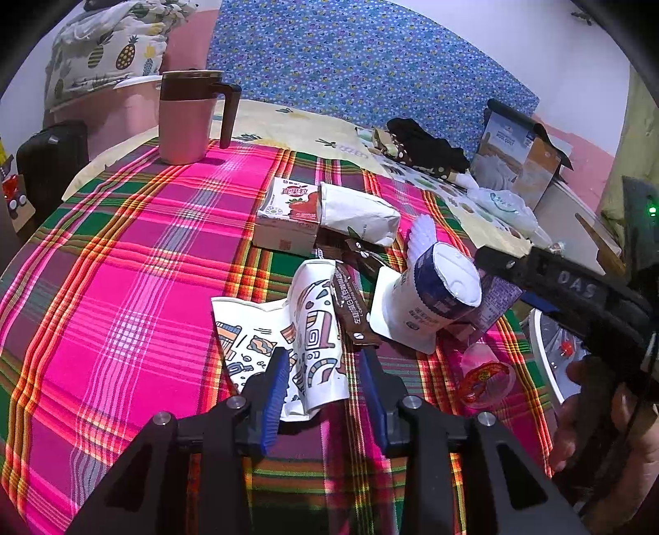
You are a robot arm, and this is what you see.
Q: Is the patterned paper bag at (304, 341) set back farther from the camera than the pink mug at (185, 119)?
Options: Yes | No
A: No
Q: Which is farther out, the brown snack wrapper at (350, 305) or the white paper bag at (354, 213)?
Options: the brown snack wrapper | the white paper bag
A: the white paper bag
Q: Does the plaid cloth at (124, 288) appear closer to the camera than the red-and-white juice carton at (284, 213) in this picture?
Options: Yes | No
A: Yes
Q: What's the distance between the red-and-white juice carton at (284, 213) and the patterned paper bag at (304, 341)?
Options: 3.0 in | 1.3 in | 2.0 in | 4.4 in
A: 4.4 in
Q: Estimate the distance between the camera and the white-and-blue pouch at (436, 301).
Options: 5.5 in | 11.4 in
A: 5.5 in
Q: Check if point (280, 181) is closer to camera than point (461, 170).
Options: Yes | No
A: Yes
